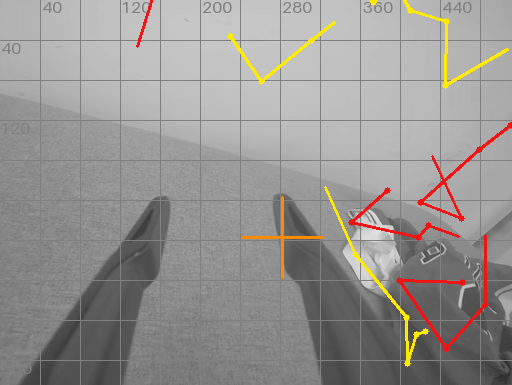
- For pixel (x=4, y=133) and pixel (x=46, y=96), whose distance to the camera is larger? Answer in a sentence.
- The farther one is pixel (x=46, y=96).
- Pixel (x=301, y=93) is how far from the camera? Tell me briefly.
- About 23.0 inches from the camera.
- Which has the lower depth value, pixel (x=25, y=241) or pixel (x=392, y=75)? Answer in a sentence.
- Pretty sure it's pixel (x=25, y=241).
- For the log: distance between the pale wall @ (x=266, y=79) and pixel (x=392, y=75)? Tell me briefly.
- Around 11.8 inches.
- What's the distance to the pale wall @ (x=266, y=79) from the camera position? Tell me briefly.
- 21.6 inches or so.
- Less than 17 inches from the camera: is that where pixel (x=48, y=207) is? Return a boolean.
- True
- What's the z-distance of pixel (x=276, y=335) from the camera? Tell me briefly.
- About 8.1 inches from the camera.
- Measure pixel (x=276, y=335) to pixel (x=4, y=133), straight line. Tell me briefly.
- roughly 13.3 inches
